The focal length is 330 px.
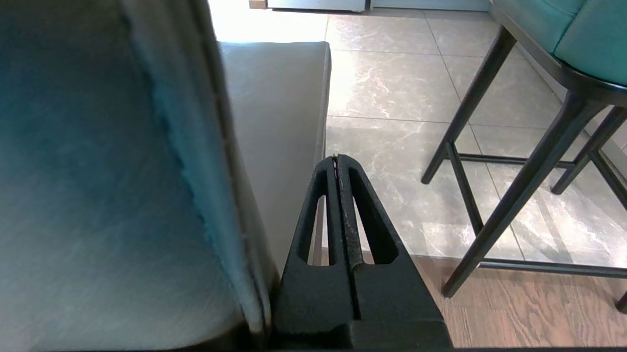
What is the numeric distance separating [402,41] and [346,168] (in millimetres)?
1929

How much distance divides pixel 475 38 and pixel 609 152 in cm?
104.3

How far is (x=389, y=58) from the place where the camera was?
1676 mm

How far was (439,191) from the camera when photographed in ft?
3.396

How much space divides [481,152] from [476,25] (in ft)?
4.068

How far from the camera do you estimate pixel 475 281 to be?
0.824 meters

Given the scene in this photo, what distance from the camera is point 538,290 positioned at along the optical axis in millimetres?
805

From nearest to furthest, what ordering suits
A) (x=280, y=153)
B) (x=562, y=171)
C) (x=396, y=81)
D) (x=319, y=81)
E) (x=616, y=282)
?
(x=280, y=153) < (x=319, y=81) < (x=616, y=282) < (x=562, y=171) < (x=396, y=81)

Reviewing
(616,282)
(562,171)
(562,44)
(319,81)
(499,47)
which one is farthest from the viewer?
(562,171)

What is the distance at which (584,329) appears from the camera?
2.433 feet

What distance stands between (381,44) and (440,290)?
4.668 feet

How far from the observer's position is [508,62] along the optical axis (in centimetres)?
165.5

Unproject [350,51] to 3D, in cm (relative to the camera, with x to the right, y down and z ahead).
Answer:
(19.3, -65.8, 172.9)

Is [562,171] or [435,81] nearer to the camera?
[562,171]

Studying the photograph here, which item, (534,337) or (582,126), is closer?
(582,126)

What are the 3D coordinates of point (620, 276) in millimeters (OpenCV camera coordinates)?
(653, 214, 696)

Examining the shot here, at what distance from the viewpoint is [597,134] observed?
84.5 cm

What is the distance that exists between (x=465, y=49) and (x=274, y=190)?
186.1 centimetres

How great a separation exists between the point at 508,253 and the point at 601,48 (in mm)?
630

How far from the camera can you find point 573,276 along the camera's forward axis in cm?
83.2

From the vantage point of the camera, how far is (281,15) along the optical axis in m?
2.083

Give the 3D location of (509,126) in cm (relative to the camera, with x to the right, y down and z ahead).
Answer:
(76.9, -19.4, 128.1)
